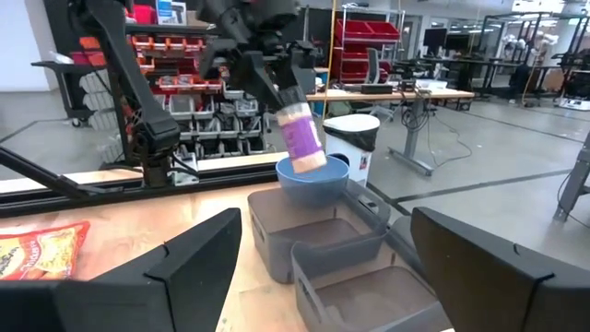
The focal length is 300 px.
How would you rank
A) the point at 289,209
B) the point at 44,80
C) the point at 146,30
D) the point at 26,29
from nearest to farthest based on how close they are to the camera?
the point at 289,209 → the point at 146,30 → the point at 26,29 → the point at 44,80

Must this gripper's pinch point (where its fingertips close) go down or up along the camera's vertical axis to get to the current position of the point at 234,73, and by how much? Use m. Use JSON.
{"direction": "up", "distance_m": 0.140}

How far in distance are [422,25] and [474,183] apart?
361.8cm

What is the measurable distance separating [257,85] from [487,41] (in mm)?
6273

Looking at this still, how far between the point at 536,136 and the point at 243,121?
4119 mm

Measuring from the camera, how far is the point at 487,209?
2267 mm

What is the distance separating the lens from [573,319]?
0.165 feet

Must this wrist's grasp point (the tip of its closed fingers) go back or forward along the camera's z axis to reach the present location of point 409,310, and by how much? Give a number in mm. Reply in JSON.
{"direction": "forward", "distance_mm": 261}

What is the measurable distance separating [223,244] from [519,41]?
22.042 ft

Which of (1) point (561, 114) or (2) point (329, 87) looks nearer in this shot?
(2) point (329, 87)

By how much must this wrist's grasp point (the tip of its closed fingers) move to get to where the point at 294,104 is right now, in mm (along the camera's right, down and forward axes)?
(-13, -100, 278)

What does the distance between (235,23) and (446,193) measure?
8.352 ft

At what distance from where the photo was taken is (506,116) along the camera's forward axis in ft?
16.668

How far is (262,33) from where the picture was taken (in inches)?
15.95

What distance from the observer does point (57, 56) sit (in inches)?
122.13

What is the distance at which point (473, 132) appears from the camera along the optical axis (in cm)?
421.8

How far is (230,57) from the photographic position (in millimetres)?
366

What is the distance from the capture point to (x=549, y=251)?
1824mm

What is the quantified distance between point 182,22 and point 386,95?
163.2cm

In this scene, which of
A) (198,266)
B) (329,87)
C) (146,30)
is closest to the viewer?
(198,266)

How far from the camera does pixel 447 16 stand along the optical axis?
5.103 meters

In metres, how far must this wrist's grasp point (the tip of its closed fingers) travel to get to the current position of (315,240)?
0.405

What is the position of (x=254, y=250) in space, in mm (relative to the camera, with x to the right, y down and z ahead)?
(-66, 132, 472)

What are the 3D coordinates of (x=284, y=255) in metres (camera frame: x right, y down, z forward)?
(-0.016, 0.114, 0.382)

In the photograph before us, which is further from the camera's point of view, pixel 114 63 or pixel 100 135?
pixel 100 135

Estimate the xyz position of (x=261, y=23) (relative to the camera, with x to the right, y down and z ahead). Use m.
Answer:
(-0.046, -0.188, 0.388)

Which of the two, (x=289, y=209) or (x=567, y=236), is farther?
(x=567, y=236)
